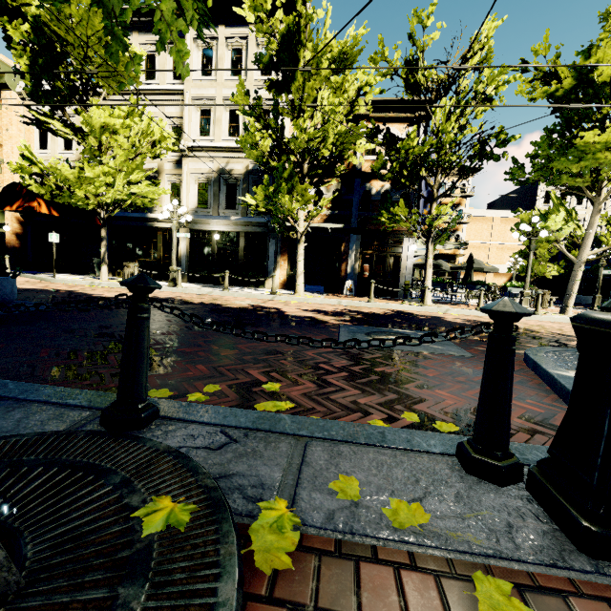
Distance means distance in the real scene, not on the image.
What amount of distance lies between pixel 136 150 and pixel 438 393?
14.6m

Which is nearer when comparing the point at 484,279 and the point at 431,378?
the point at 431,378

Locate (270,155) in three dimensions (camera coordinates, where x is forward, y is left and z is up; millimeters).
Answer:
(12250, 1397, 6029)

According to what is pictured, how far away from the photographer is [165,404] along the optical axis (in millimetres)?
2041

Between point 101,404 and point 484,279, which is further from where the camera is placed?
point 484,279

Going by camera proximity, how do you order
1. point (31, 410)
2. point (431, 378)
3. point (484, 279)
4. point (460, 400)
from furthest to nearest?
point (484, 279)
point (431, 378)
point (460, 400)
point (31, 410)

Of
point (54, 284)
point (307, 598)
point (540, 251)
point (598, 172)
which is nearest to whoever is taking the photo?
point (307, 598)

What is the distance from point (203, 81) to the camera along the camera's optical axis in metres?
16.1

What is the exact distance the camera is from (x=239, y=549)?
1.03m

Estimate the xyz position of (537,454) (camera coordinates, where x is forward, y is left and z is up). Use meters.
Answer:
(1.72, -1.31, -0.84)

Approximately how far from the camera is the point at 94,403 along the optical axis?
1987mm

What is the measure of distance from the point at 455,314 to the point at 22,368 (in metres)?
11.3

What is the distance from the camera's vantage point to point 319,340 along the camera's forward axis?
5.50ft

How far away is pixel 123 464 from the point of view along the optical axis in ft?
4.62

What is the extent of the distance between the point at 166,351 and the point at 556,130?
14.4 meters

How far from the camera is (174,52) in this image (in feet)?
8.82

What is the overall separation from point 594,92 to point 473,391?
12736 millimetres

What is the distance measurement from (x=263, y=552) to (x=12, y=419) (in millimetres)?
1712

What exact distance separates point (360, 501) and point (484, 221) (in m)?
38.2

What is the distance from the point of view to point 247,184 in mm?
16156

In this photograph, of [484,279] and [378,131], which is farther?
[484,279]

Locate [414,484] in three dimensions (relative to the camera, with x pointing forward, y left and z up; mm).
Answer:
(1421, -508, -833)

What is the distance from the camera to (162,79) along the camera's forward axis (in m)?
16.5
